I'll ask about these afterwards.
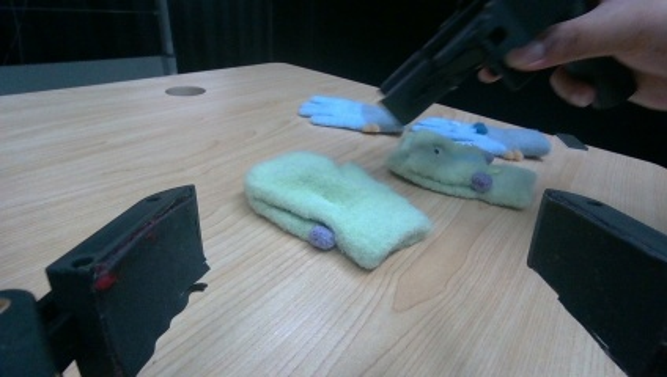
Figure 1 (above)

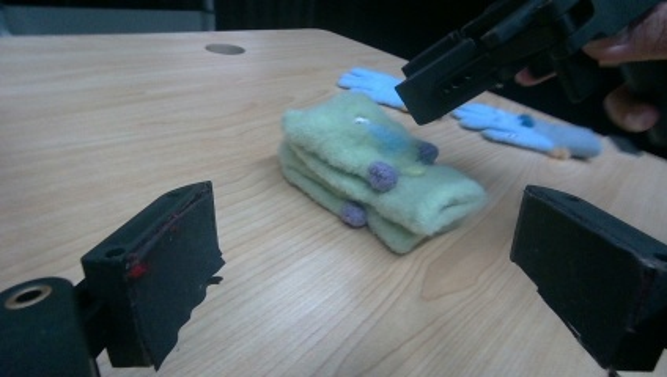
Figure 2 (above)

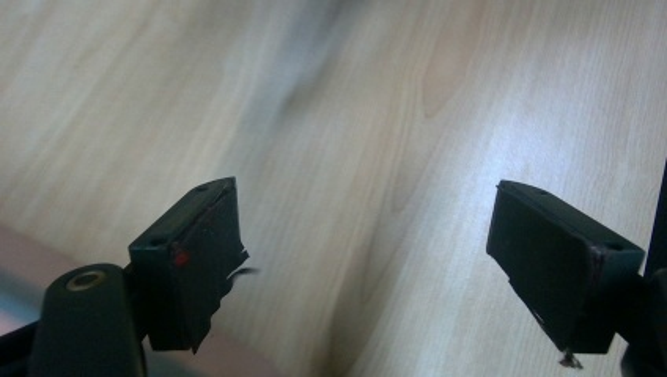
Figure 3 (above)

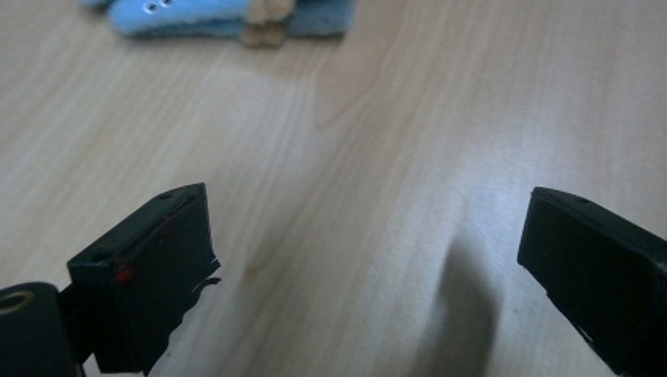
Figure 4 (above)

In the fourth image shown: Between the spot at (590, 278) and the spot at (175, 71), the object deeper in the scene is the spot at (175, 71).
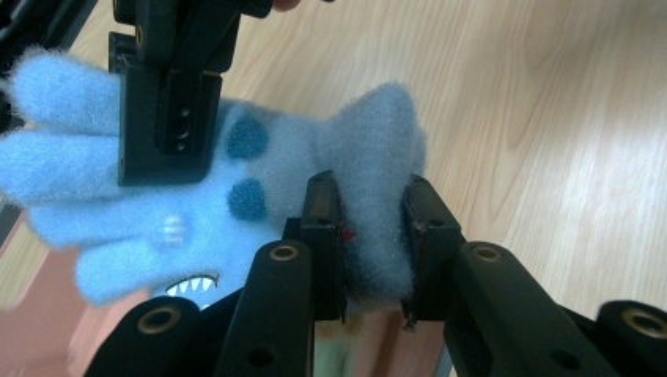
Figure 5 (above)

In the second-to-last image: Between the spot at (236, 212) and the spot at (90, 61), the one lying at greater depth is the spot at (90, 61).
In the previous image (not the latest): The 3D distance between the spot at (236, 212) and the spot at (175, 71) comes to seven centimetres.
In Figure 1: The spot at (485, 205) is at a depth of twenty-six centimetres.
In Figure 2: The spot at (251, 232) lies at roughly eighteen centimetres from the camera.
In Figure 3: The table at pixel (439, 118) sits twenty centimetres from the camera.
